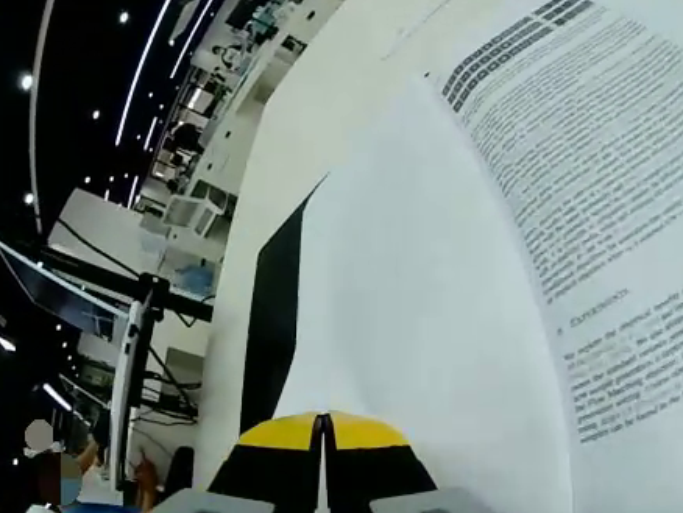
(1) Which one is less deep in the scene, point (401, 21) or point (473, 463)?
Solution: Point (473, 463).
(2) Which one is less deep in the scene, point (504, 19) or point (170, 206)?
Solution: Point (504, 19).
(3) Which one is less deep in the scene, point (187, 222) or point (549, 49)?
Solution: Point (549, 49).
